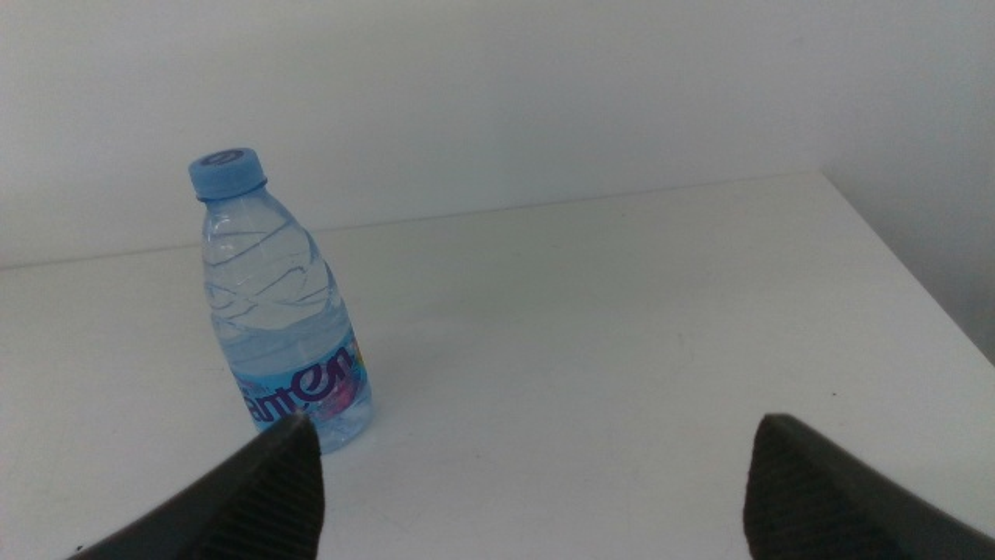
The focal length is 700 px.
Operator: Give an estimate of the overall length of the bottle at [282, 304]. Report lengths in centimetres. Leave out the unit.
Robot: 16.6
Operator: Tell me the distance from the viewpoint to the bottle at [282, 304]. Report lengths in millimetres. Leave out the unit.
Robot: 340
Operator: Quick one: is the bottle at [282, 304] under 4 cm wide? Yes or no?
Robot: no
